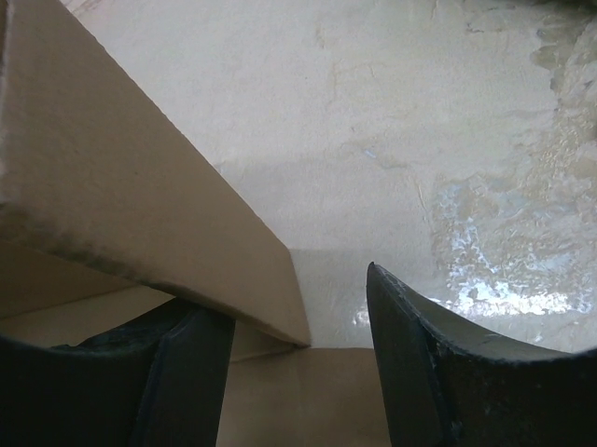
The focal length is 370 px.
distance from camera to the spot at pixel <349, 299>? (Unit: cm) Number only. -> 21.0
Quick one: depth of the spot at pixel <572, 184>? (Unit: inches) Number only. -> 7.9
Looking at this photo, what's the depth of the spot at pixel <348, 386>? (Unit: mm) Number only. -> 194
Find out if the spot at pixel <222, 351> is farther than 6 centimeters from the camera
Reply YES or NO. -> YES
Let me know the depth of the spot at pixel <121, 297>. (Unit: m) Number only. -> 0.242
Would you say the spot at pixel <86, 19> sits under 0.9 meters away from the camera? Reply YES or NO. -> YES
